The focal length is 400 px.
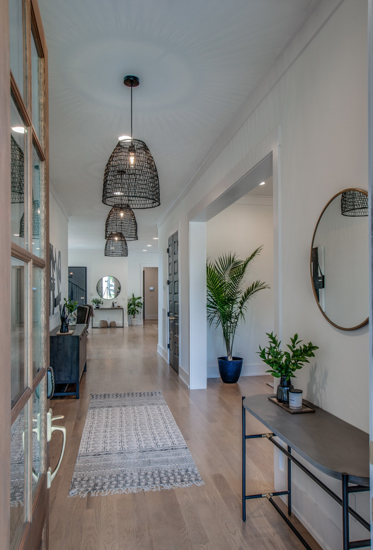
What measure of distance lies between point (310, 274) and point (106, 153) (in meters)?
2.85

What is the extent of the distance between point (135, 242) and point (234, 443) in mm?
8542

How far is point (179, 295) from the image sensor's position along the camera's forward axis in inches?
239

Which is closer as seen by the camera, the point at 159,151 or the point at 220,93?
the point at 220,93

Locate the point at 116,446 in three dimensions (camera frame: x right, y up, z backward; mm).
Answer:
(-587, -1449, -3336)

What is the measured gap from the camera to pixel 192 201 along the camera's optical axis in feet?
16.9

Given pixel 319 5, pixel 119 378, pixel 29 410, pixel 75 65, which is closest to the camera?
pixel 29 410

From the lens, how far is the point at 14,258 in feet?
2.50

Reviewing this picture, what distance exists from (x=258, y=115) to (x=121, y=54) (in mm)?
1027

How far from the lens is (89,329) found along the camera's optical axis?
13.3m

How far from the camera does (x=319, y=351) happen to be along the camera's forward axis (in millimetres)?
2035

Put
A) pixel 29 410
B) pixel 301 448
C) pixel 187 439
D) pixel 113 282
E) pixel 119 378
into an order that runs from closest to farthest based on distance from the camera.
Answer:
pixel 29 410, pixel 301 448, pixel 187 439, pixel 119 378, pixel 113 282

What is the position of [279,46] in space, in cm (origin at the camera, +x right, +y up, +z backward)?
(55, 135, -234)

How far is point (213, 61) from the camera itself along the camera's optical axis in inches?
98.2

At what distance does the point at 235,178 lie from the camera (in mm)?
3266

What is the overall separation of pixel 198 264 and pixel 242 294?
1049 mm

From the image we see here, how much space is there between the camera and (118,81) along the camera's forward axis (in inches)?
106

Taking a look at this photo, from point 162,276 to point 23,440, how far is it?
7.26 metres

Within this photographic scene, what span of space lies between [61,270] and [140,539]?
489 centimetres

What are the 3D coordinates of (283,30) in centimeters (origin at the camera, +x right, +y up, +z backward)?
(54, 136, -220)

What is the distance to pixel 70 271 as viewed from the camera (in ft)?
45.6

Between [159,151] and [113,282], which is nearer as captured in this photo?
[159,151]
